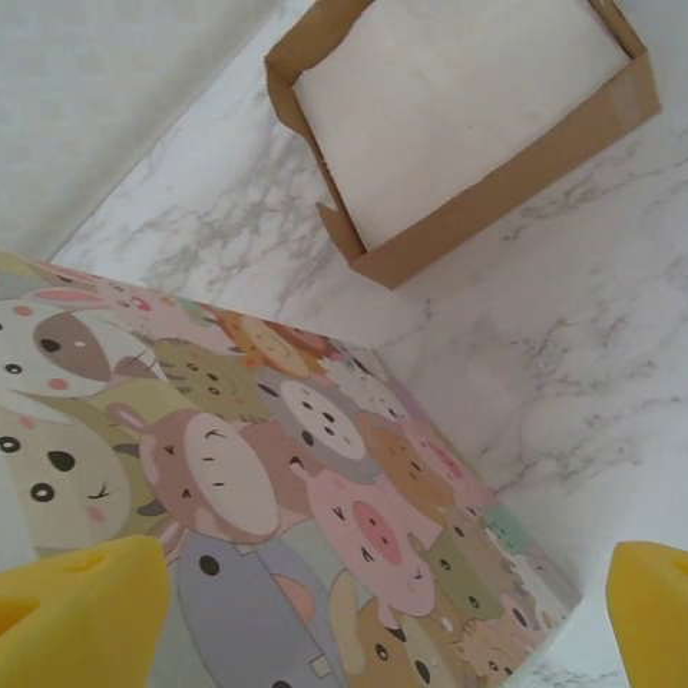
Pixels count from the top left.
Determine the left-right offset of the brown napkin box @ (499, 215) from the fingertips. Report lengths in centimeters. 7.2 cm right
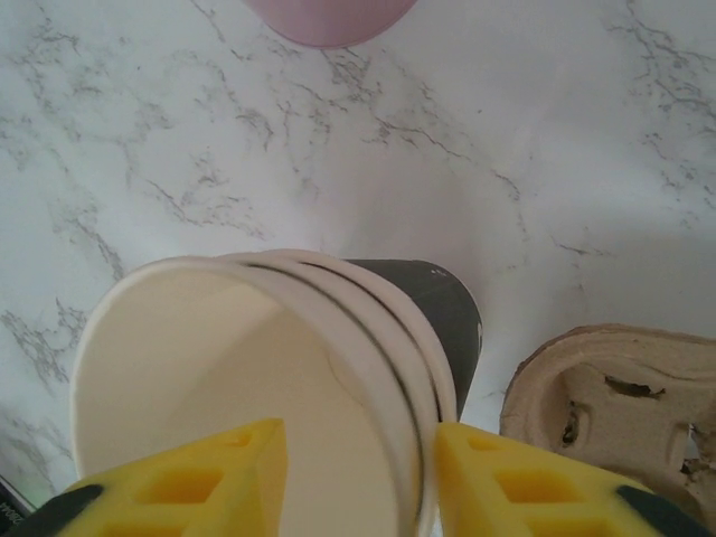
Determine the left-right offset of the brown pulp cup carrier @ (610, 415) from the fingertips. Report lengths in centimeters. 10.7 cm right
